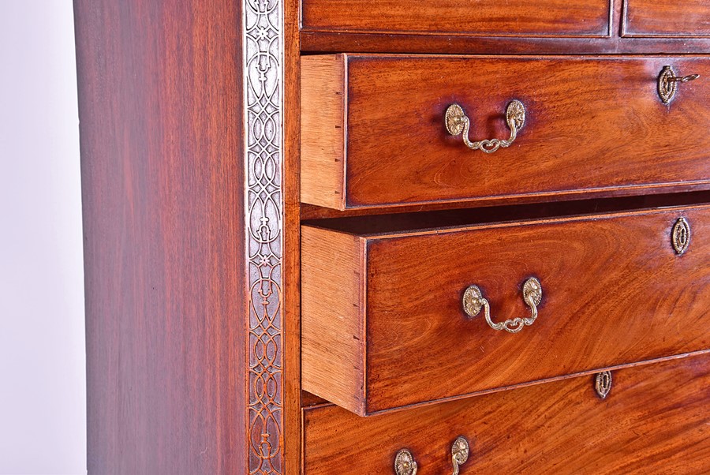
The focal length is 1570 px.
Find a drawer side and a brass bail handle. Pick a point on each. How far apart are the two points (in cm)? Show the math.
Drawer side: at (333, 316), depth ≈ 180.2 cm
Brass bail handle: at (509, 324), depth ≈ 186.6 cm
Offset in the image plane ≈ 20.9 cm
Depth offset = 186.6 - 180.2 = 6.4 cm
Distance = √(offset in the image plane² + depth offset²) = √(20.9² + 6.4²) = 21.9 cm
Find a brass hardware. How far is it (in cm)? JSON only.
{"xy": [485, 145], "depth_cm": 181.7}
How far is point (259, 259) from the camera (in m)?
1.844
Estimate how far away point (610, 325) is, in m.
1.951
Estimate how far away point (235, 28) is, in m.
1.825
